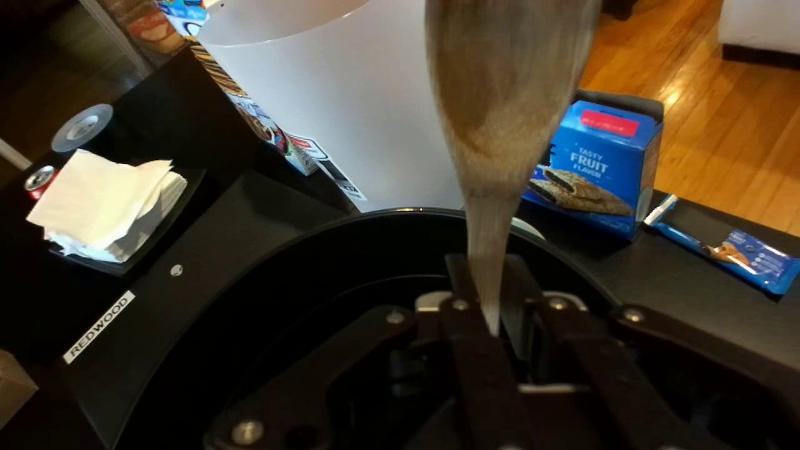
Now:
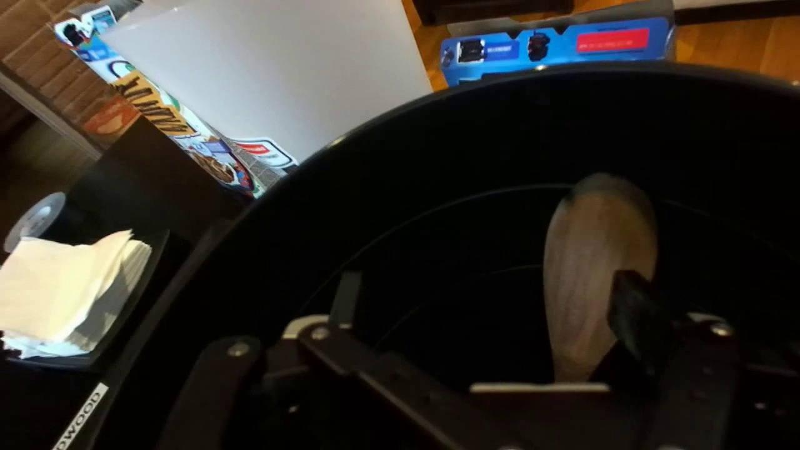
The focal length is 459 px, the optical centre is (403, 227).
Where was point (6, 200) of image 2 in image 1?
[40, 79]
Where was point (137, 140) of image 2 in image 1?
[184, 67]
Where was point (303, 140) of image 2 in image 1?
[340, 145]
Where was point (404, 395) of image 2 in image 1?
on the gripper
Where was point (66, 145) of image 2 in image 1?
[105, 36]
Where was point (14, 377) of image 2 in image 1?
[49, 262]
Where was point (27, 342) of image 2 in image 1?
[71, 242]
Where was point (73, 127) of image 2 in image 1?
[118, 26]
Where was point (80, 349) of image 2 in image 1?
[115, 258]
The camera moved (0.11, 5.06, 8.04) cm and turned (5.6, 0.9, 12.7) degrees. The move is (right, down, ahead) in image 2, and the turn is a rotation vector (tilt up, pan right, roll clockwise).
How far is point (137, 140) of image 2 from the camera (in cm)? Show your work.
Match in image 1: (184, 67)
Lens distortion: small
With the camera's turn undone = (184, 67) rotated by (-5.6, -0.9, -12.7) degrees = (156, 166)
Shift in y = 166 − 140 = 26 px
Pixels from centre = 166 − 227 = -61 px
Depth = (focal length × move down − pixels from centre × move ahead) / shift = (459 × 5.06 − (-61) × 8.04) / 26 = (2322.54 − (-490.44)) / 26 = 2812.98 / 26 = 108.2 cm
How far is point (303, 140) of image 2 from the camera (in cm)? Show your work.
Match in image 1: (340, 145)
Lens distortion: small
With the camera's turn undone = (340, 145) rotated by (-5.6, -0.9, -12.7) degrees = (322, 207)
Shift in y = 207 − 140 = 67 px
Pixels from centre = 207 − 227 = -20 px
Depth = (focal length × move down − pixels from centre × move ahead) / shift = (459 × 5.06 − (-20) × 8.04) / 67 = (2322.54 − (-160.8)) / 67 = 2483.34 / 67 = 37.1 cm
